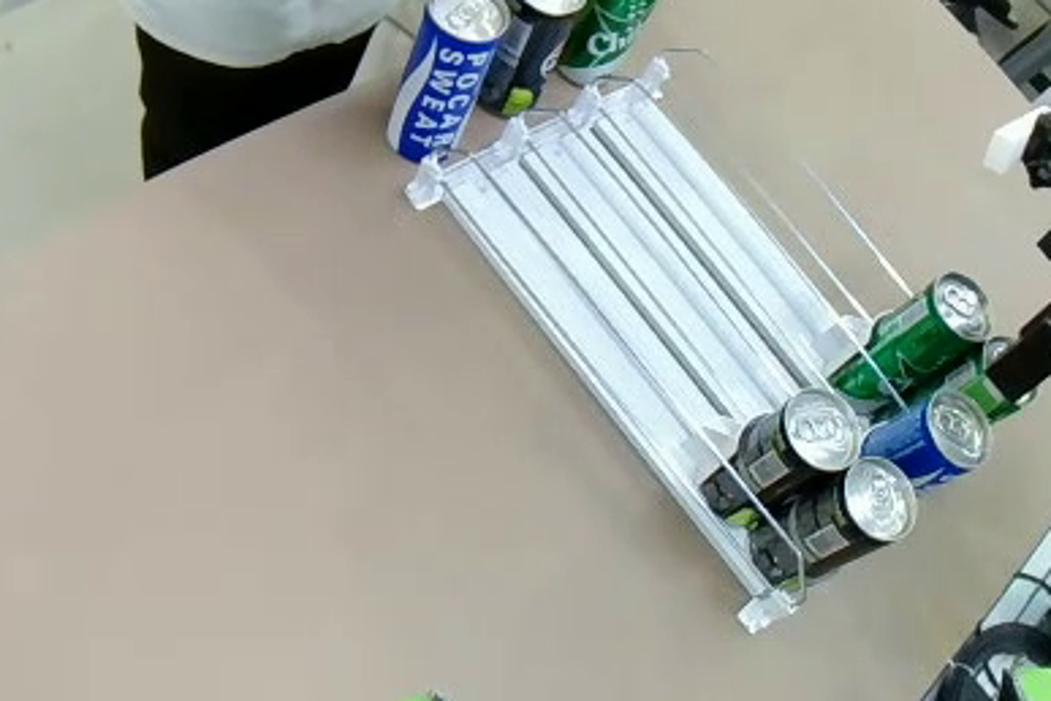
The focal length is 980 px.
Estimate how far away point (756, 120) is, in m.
0.813
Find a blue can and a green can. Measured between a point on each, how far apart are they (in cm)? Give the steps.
Blue can: at (941, 436), depth: about 57.6 cm
Green can: at (941, 327), depth: about 61.9 cm
Offset across the image: about 7.2 cm
Depth offset = 61.9 - 57.6 = 4.3 cm
Straight-line distance = sqrt(offset across the image^2 + depth offset^2) = sqrt(7.2^2 + 4.3^2) = 8.4 cm
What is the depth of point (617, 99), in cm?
73.7
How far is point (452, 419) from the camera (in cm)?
60.2
